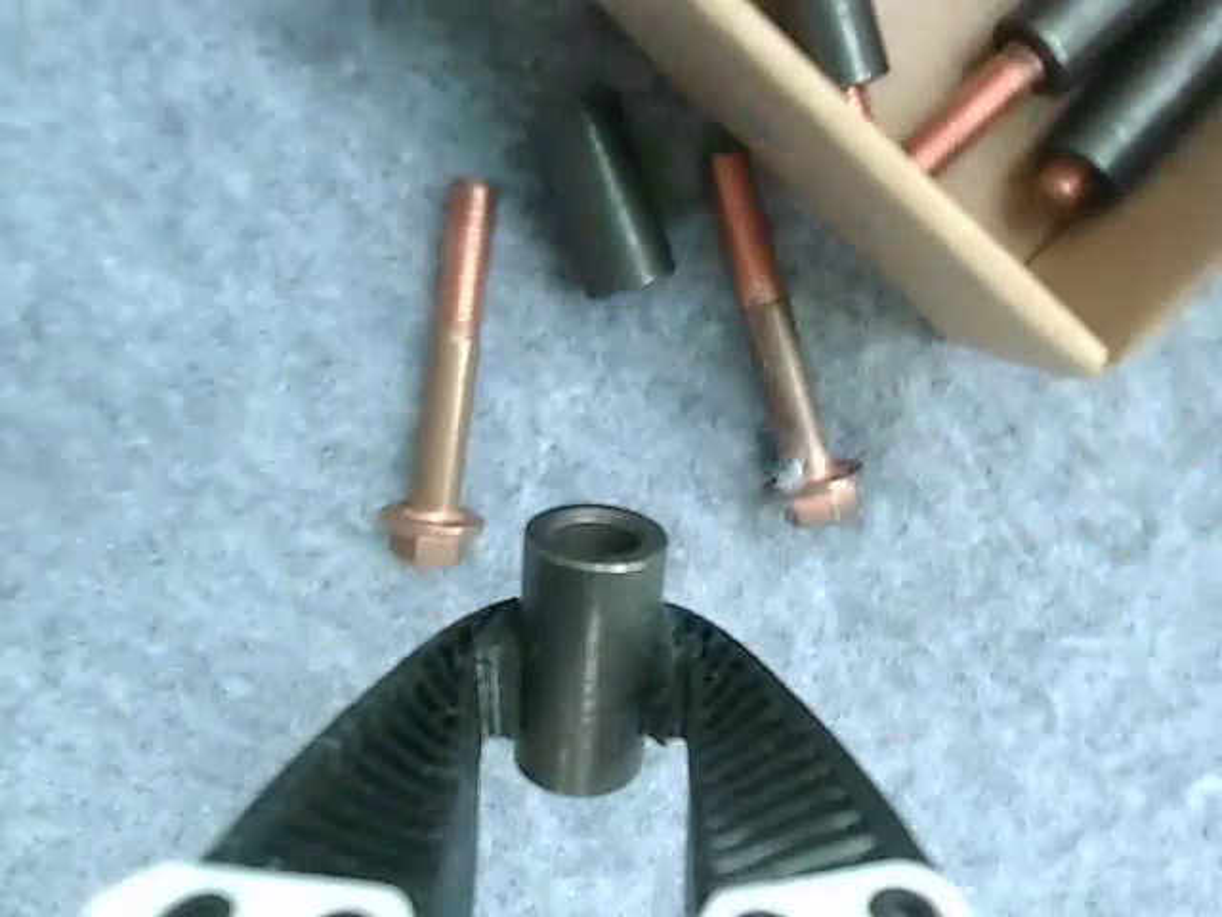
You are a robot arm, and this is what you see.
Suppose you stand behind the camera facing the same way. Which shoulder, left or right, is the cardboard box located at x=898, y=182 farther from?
left
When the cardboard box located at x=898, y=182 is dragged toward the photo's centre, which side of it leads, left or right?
left
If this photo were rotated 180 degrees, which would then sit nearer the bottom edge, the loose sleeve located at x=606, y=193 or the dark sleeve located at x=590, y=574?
the loose sleeve
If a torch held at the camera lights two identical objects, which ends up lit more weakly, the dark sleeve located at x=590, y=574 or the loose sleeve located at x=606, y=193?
the loose sleeve
